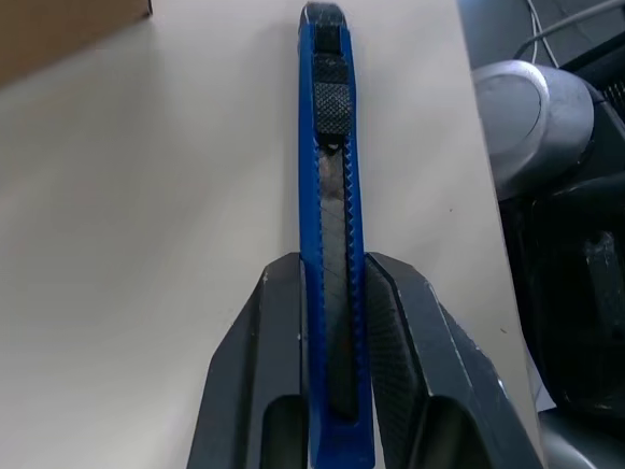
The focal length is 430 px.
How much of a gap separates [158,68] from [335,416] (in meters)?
0.112

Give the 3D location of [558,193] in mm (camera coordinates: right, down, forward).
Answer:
(163, -27, 283)

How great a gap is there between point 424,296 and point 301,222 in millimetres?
35

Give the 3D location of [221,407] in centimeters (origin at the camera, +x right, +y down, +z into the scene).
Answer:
(-1.3, 2.5, 5.9)

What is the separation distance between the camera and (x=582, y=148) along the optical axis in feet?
0.929

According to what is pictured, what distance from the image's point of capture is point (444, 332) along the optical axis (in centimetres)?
6.7

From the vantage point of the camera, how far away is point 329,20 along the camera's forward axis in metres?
0.123

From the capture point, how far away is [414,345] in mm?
64

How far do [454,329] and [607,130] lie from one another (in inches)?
11.31

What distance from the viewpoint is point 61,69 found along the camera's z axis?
12.1cm

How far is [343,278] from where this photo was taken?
0.093m

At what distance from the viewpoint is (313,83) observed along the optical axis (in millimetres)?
111

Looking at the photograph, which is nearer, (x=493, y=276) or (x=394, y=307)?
(x=394, y=307)

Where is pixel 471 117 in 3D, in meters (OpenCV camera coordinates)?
(0.053, -0.039, 0.144)

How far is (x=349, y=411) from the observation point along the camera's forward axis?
0.085m

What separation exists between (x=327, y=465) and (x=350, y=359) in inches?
0.82

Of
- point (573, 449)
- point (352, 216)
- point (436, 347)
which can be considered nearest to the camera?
point (436, 347)

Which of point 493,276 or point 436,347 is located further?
point 493,276

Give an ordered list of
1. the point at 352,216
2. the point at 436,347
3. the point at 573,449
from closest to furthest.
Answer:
the point at 436,347 < the point at 352,216 < the point at 573,449

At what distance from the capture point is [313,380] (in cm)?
8.5

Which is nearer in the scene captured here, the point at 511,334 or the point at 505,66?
the point at 511,334

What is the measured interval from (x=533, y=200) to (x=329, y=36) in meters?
0.239
